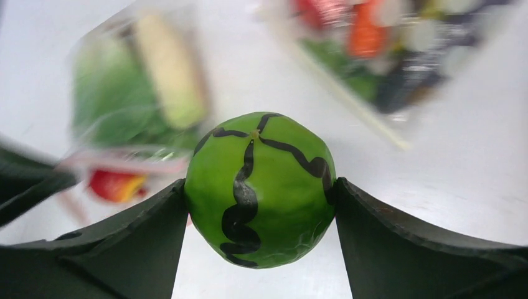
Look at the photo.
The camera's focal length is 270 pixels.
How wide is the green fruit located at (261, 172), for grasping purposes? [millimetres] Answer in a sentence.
The span of the green fruit located at (261, 172) from edge to edge is 71 millimetres.
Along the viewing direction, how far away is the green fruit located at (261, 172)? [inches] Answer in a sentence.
Relative to the camera, the green fruit located at (261, 172) sits at a depth of 4.3 inches.
